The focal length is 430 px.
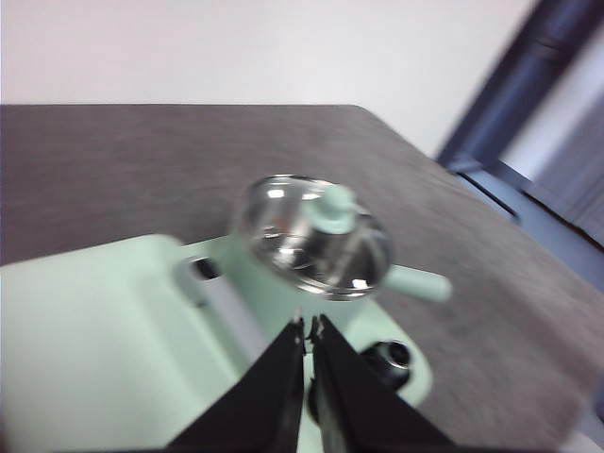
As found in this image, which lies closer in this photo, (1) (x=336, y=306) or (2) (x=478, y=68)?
(1) (x=336, y=306)

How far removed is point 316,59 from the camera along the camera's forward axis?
0.935 meters

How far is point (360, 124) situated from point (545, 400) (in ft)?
2.330

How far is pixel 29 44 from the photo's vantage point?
1.872ft

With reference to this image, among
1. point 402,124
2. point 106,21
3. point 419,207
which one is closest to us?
point 106,21

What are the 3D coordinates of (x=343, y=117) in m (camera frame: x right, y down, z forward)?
(0.085, -0.266, 1.040)

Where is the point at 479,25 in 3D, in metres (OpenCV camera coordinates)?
(0.495, -0.583, 1.249)

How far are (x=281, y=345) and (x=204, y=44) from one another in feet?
2.432

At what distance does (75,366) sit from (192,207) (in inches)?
12.61

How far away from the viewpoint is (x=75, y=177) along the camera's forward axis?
1.793 feet

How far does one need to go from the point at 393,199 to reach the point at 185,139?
38.9cm

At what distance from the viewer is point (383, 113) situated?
4.087 ft

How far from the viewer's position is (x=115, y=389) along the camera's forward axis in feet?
0.936

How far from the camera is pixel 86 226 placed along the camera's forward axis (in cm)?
49.3

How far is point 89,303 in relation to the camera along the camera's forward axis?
1.066ft

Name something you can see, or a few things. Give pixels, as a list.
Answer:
- steamer (317, 247)

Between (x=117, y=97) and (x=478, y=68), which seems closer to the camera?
(x=117, y=97)

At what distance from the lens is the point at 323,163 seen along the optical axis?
818mm
